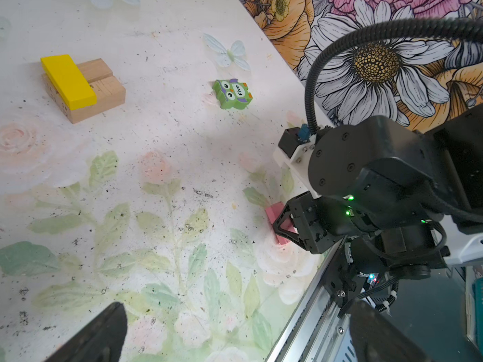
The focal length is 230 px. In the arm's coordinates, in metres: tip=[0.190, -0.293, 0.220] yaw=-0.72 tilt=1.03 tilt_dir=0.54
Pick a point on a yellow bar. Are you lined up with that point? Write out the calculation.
Yellow bar: at (68, 80)
Spot straight below the gripper: (153, 319)
Error right in the image ~ -0.139 m
Error up in the image ~ 0.229 m
Image right, in the arm's axes = (cos(yaw), sin(yaw)) = (cos(-0.72), sin(-0.72)) = (0.752, -0.659)
Image up, in the arm's axes = (-sin(yaw), cos(yaw)) = (0.659, 0.752)
Move = error right * image right + error up * image up = -0.139 * (0.752, -0.659) + 0.229 * (0.659, 0.752) = (0.046, 0.264) m
New position = tip + move = (0.190, -0.293) + (0.046, 0.264) = (0.236, -0.029) m
Length of the move = sqrt(0.046**2 + 0.264**2) = 0.268 m
Lined up (within 0.02 m)? 0.268 >= 0.02, so no
